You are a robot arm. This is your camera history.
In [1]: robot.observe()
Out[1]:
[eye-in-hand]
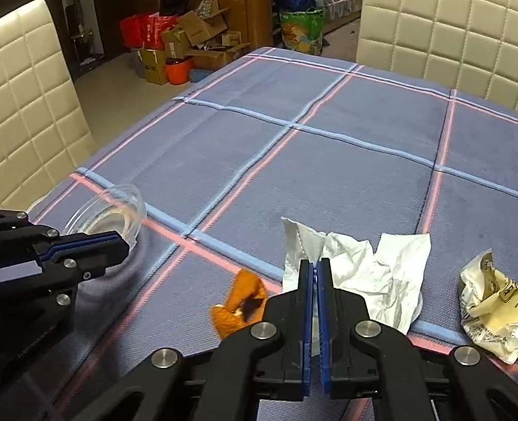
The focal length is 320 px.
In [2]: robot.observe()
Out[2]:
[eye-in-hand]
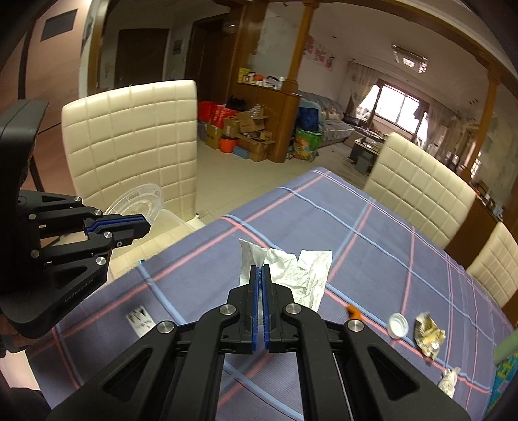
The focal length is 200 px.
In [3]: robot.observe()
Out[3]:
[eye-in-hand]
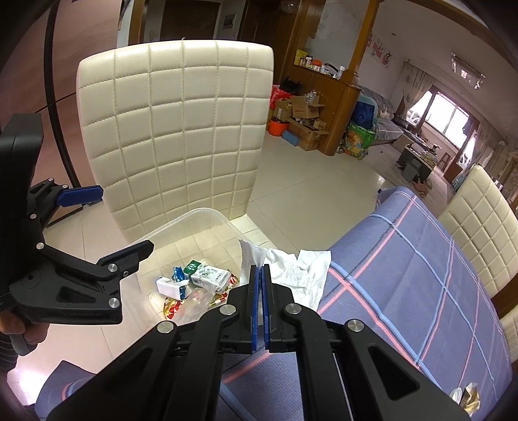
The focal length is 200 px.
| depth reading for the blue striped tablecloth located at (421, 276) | 0.225 m |
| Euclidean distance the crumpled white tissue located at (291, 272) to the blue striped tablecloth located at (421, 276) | 0.249 m |
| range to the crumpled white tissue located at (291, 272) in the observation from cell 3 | 0.141 m |
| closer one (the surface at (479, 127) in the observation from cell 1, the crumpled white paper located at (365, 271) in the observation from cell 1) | the crumpled white paper located at (365, 271) in the observation from cell 1 |
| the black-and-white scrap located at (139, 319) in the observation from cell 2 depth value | 0.176 m |
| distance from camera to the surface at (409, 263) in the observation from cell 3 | 0.237 m |
